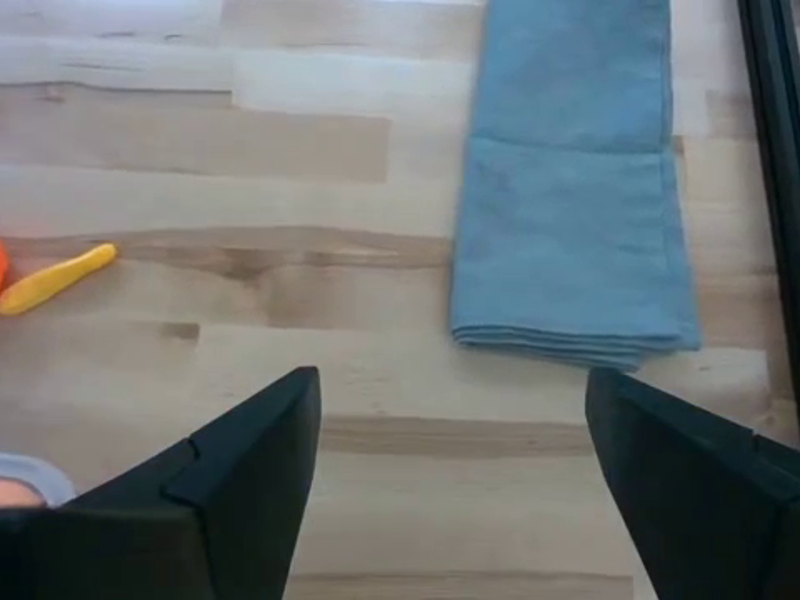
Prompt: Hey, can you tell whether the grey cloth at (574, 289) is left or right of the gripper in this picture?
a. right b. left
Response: a

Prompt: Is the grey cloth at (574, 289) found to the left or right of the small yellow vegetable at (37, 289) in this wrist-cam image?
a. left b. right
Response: b

